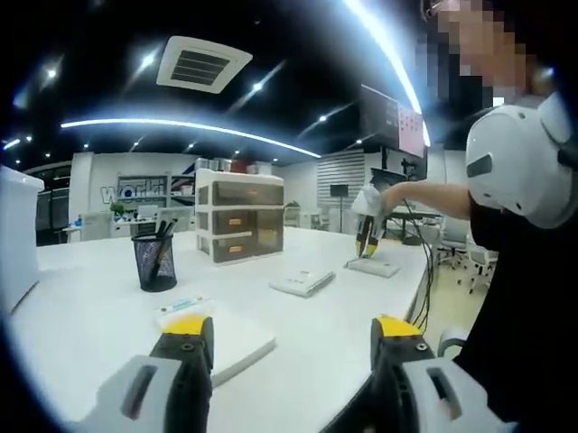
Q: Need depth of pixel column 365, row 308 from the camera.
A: 0.249 m
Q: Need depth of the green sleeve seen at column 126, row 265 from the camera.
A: not in the image
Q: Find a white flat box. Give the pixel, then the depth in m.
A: column 302, row 283, 0.326 m
